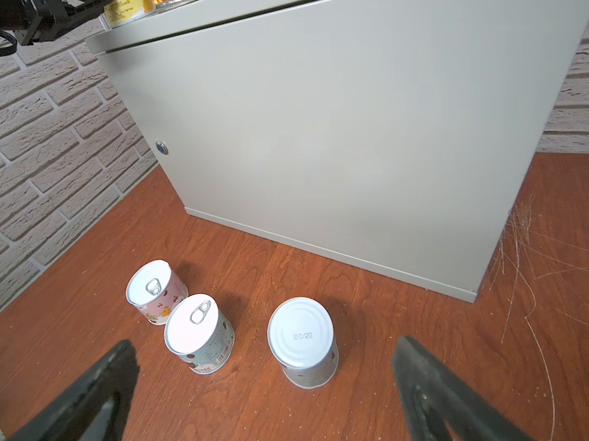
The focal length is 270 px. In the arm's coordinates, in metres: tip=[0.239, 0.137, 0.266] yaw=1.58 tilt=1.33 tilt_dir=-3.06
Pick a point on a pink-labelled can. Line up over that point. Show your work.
Pink-labelled can: at (157, 289)
Spot straight below the gripper: below the picture
Error right in the picture ≈ -0.225 m
Error up in the picture ≈ 0.186 m
Picture right, in the arm's axes = (cos(yaw), sin(yaw)) = (cos(1.58), sin(1.58)) = (-0.009, 1.000)
Picture up, in the arm's axes = (-sin(yaw), cos(yaw)) = (-1.000, -0.009)
Move = error right × picture right + error up × picture up = -0.225 × (-0.009, 1.000) + 0.186 × (-1.000, -0.009) = (-0.184, -0.227) m
New position = tip + move = (0.239, 0.137) + (-0.184, -0.227) = (0.055, -0.090) m
Length of the move = √((-0.184)² + (-0.227)²) = 0.292 m
Lined up to begin with (within 0.02 m)? 0.292 ≥ 0.02, so no
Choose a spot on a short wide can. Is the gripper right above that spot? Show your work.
Short wide can: at (299, 330)
Spot straight below the gripper: below the picture
Error right in the picture ≈ -0.017 m
Error up in the picture ≈ 0.099 m
Picture right, in the arm's axes = (cos(yaw), sin(yaw)) = (cos(1.58), sin(1.58)) = (-0.009, 1.000)
Picture up, in the arm's axes = (-sin(yaw), cos(yaw)) = (-1.000, -0.009)
Move = error right × picture right + error up × picture up = -0.017 × (-0.009, 1.000) + 0.099 × (-1.000, -0.009) = (-0.099, -0.018) m
New position = tip + move = (0.239, 0.137) + (-0.099, -0.018) = (0.140, 0.119) m
Length of the move = √((-0.099)² + (-0.018)²) = 0.101 m
Lined up (within 0.02 m)? 0.101 ≥ 0.02, so no
